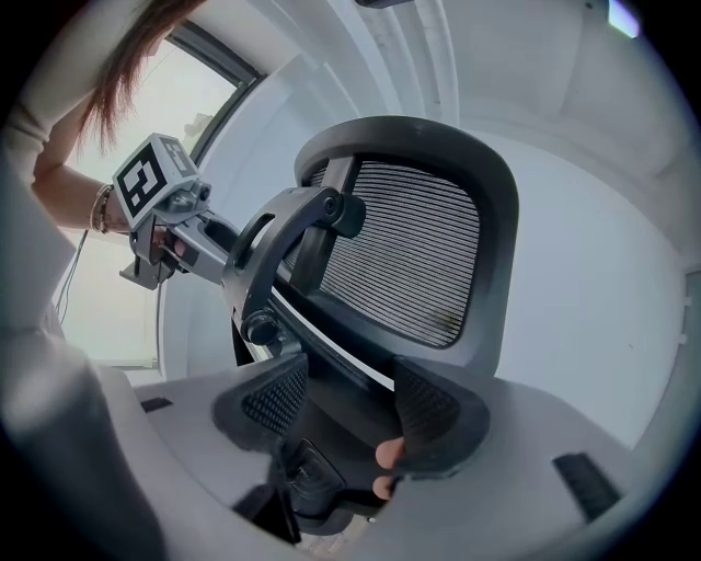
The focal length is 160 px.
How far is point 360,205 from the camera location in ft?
0.385

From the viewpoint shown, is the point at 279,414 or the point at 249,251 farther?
the point at 249,251

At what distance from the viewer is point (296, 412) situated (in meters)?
0.077

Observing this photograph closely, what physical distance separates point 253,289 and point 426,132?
16.7 cm

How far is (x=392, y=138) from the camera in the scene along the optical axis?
106 millimetres

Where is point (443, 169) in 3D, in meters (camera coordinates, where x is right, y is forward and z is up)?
(0.066, 0.098, 0.078)

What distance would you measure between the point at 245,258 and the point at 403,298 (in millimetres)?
124

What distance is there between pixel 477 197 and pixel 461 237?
32mm

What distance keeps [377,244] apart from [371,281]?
0.027m

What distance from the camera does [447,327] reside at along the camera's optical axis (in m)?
0.101

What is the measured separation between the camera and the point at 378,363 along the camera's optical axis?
9.6cm

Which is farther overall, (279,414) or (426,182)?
(426,182)

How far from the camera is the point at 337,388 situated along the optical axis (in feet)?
0.296

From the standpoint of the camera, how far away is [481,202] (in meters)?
0.092

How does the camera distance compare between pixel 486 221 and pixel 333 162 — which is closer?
pixel 486 221

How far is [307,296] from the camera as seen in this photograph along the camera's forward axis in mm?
117

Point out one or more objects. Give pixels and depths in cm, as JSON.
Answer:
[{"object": "headrest", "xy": [405, 253], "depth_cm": 11.2}]

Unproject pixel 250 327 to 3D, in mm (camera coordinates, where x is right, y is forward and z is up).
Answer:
(-62, 90, -30)
